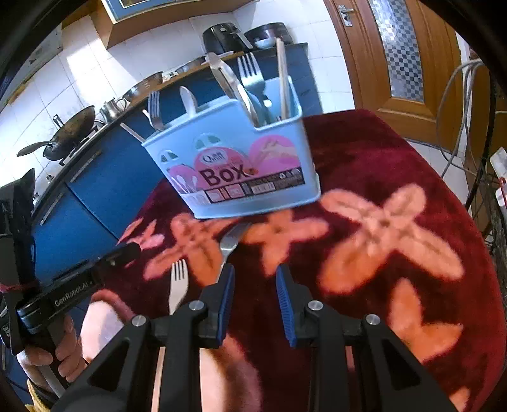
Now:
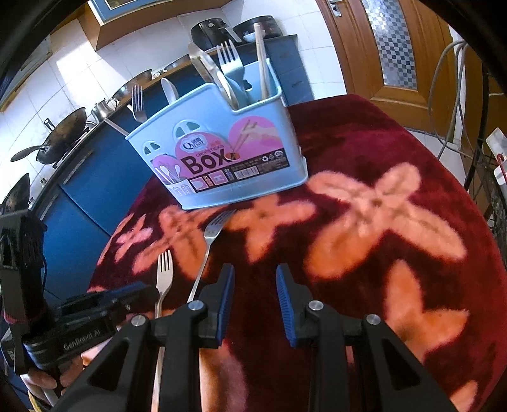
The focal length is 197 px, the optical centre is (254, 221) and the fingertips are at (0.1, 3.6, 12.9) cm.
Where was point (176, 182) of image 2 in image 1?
[192, 192]
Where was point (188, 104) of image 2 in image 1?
[210, 118]
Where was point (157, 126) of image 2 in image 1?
[176, 136]
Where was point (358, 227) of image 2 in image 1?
[367, 246]
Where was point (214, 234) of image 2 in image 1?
[230, 246]
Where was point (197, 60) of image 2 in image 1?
[217, 71]
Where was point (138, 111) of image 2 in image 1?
[154, 118]
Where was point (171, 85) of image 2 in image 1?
[190, 94]
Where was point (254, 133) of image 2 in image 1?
[274, 151]
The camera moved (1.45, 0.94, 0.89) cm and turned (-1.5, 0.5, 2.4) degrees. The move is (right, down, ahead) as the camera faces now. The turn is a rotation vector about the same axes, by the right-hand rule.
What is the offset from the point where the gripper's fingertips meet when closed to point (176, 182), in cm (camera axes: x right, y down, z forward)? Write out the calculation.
Same point in image 1: (192, 192)
Lens distortion: too large to triangulate
Depth ≈ 22.9 cm
Right of the camera ≈ -9.7 cm
Down from the camera ≈ -4.8 cm
From the fingertips = (right, down, depth) − fingertips = (-9.7, -4.8, 22.9) − (0.1, 3.6, 12.9) = (-9.8, -8.4, 10.0) cm
Would closing now pinch that exact spot? no
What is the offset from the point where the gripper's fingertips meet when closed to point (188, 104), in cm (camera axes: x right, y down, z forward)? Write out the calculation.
Same point in image 1: (210, 118)
Lens distortion: too large to triangulate
Depth ≈ 14.8 cm
Right of the camera ≈ -5.9 cm
Down from the camera ≈ -10.6 cm
From the fingertips = (right, down, depth) − fingertips = (-5.9, -10.6, 14.8) − (0.1, 3.6, 12.9) = (-6.0, -14.2, 1.9) cm
Would closing now pinch that exact spot? no
